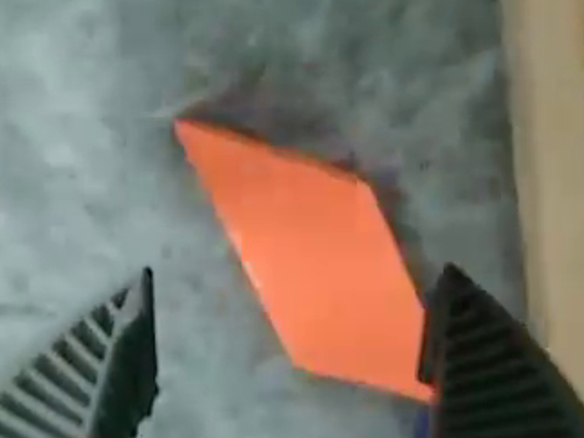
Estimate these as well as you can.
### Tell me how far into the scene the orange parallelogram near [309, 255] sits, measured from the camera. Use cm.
13.9 cm

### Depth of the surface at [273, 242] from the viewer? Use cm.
13.7 cm

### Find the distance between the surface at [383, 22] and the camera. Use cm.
13.6 cm

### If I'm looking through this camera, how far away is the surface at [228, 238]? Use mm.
147 mm

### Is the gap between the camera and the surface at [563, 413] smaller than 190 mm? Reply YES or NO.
YES

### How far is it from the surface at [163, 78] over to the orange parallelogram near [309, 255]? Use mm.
39 mm

